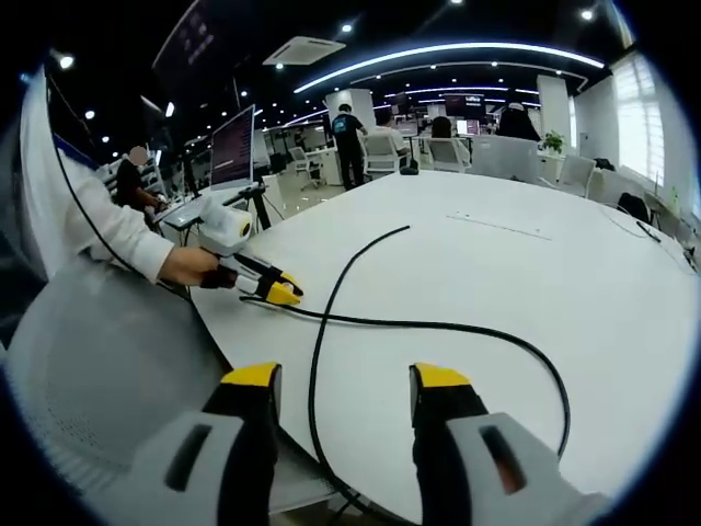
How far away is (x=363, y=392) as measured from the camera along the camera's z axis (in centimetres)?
21.6

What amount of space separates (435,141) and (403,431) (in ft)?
8.262

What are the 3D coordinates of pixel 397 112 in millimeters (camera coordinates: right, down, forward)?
(723, -2349, 2968)

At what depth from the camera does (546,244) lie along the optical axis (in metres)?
0.374

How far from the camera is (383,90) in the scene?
16.084 feet

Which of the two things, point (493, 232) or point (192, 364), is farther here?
point (493, 232)

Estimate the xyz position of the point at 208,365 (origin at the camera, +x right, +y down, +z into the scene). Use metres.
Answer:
(-0.207, 0.148, 0.267)

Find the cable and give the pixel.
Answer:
(438, 324)

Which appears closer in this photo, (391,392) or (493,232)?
(391,392)

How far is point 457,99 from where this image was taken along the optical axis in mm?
2304

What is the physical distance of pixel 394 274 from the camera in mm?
388

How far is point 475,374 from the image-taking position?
203 mm

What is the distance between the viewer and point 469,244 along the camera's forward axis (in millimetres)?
427

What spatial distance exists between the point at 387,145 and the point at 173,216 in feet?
8.110

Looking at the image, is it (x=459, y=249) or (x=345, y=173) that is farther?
(x=345, y=173)

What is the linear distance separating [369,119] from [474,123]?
12.012 ft

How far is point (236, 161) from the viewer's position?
610 mm

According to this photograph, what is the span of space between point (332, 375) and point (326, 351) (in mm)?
38
